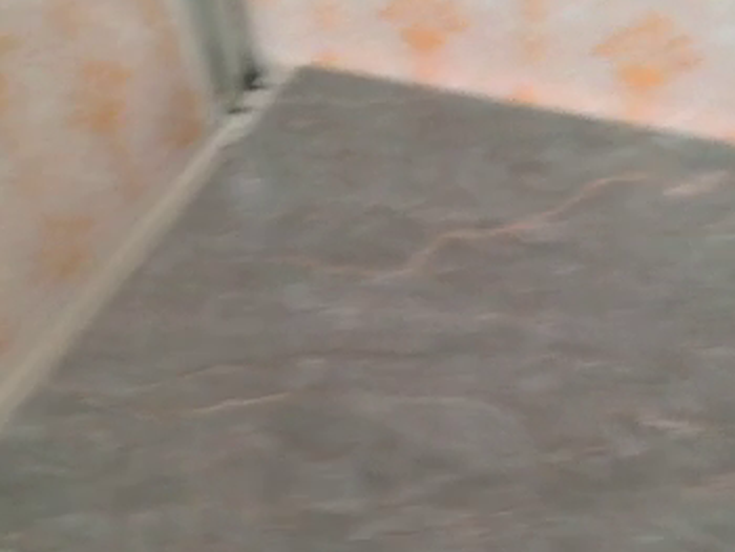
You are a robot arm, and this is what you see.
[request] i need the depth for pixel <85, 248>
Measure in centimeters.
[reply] 53.2 cm
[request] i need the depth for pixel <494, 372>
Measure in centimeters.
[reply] 39.0 cm
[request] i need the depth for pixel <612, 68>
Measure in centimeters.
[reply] 51.5 cm
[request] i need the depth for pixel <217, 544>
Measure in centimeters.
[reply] 34.0 cm
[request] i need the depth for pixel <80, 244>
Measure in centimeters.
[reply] 52.9 cm
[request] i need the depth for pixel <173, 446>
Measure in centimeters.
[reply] 37.8 cm
